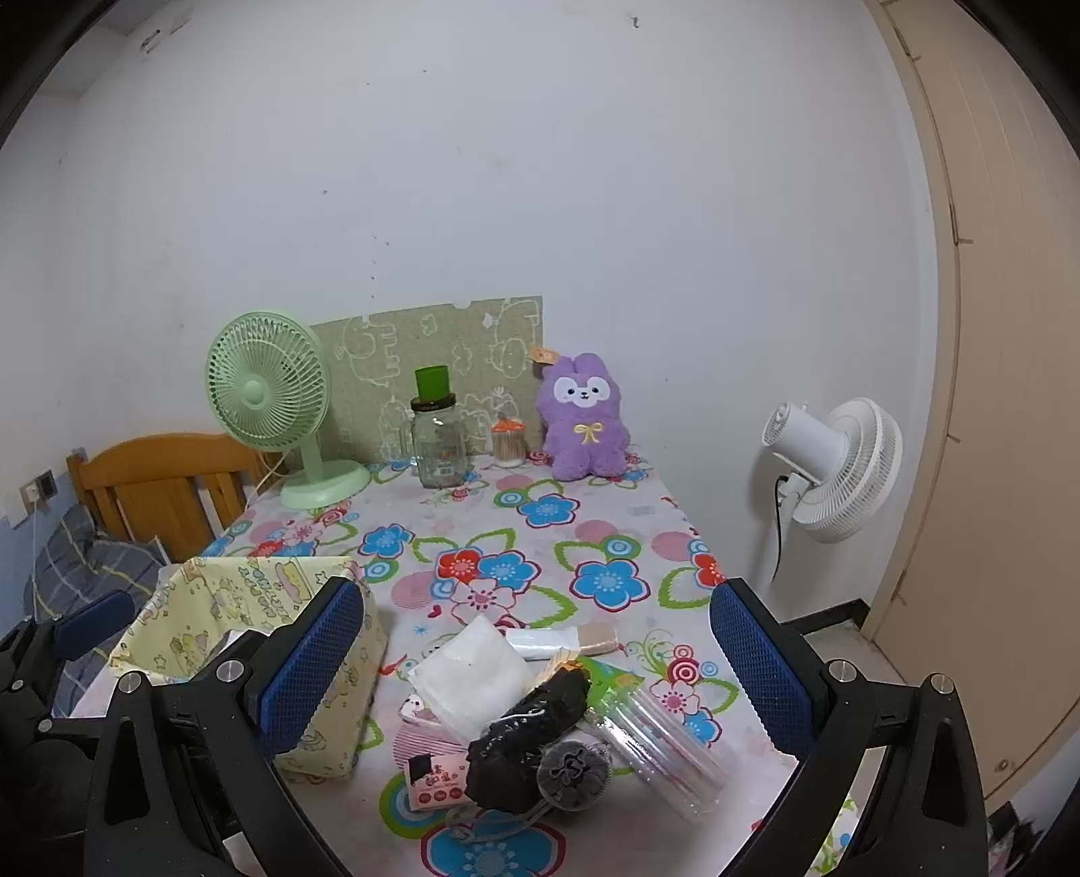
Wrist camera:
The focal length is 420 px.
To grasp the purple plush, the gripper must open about 11.9 centimetres.
